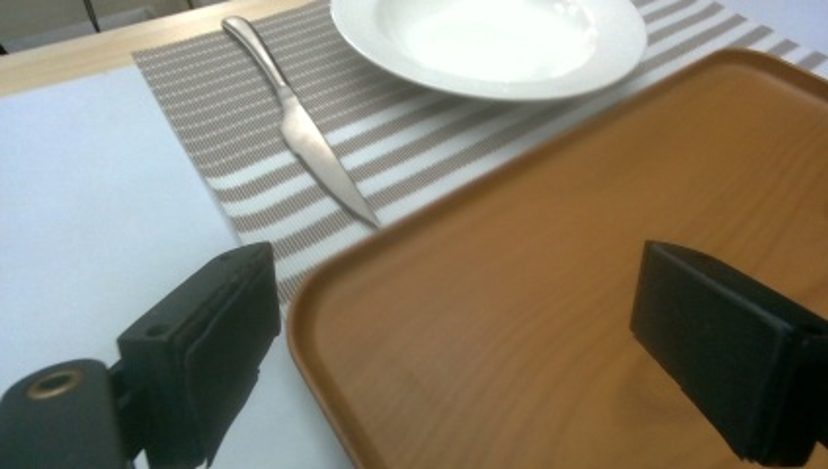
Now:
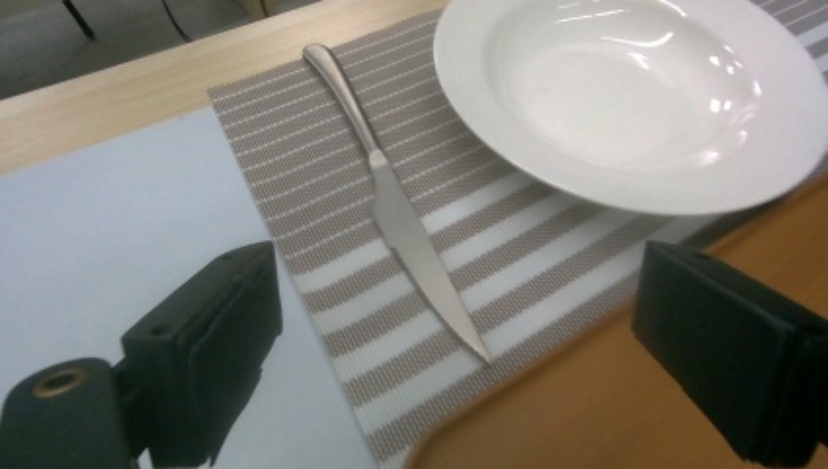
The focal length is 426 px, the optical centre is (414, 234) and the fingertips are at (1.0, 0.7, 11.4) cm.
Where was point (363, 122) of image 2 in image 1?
[274, 69]
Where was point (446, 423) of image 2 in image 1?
[330, 263]
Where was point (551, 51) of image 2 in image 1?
[435, 12]
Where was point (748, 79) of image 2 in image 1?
[584, 14]
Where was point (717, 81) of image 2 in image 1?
[564, 20]
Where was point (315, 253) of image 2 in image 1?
[228, 163]
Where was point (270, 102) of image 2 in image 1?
[191, 60]
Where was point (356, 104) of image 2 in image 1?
[269, 58]
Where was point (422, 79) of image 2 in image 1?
[329, 40]
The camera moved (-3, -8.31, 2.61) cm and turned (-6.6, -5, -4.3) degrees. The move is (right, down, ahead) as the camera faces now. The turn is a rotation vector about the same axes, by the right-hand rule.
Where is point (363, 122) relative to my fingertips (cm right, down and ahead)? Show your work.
Same point in image 1: (274, 69)
Lens distortion: small
Corrected for the turn = (274, 69) rotated by (6.6, 5, 4.3) degrees = (323, 5)
Disparity in y = 5 - 122 = -117 px
Pixels from centre = 5 - 234 = -229 px
Depth = (focal length * move down - pixels from centre * move ahead) / disparity = (426 * (-8.31) - (-229) * 2.61) / (-117) = (-3540.06 - (-597.69)) / (-117) = -2942.37 / (-117) = 25.1 cm
Right of the camera = (x - centre x) * depth / focal length = (363 - 414) * 25.1 / 426 = -3.0 cm
Down from the camera = (y - centre y) * depth / focal length = (122 - 234) * 25.1 / 426 = -6.6 cm
From the fingertips = (right, down, depth) - fingertips = (-3.0, -6.6, 25.1) - (1.0, 0.7, 11.4) = (-4.0, -7.3, 13.7) cm
Between the fingers? no
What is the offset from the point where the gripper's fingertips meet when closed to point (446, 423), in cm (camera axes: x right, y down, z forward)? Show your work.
Same point in image 1: (330, 263)
Lens distortion: small
Corrected for the turn = (330, 263) rotated by (6.6, 5, 4.3) degrees = (368, 209)
Disparity in y = 209 - 423 = -214 px
Pixels from centre = 209 - 234 = -25 px
Depth = (focal length * move down - pixels from centre * move ahead) / disparity = (426 * (-8.31) - (-25) * 2.61) / (-214) = (-3540.06 - (-65.25)) / (-214) = -3474.81 / (-214) = 16.2 cm
Right of the camera = (x - centre x) * depth / focal length = (446 - 414) * 16.2 / 426 = 1.2 cm
Down from the camera = (y - centre y) * depth / focal length = (423 - 234) * 16.2 / 426 = 7.2 cm
From the fingertips = (right, down, depth) - fingertips = (1.2, 7.2, 16.2) - (1.0, 0.7, 11.4) = (0.2, 6.5, 4.8) cm
Between the fingers? no
